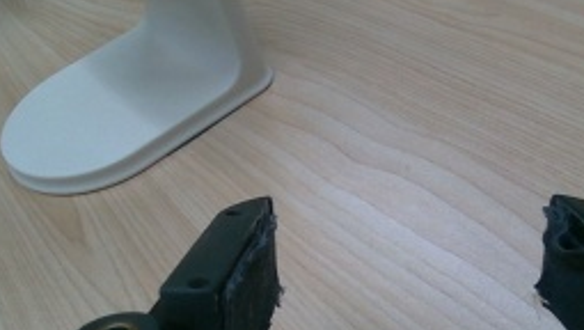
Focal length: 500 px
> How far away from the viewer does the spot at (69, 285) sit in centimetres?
approximately 21.1cm
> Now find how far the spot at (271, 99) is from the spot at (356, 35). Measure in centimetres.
approximately 6.5cm
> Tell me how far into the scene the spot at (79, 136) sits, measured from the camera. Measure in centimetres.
approximately 25.9cm
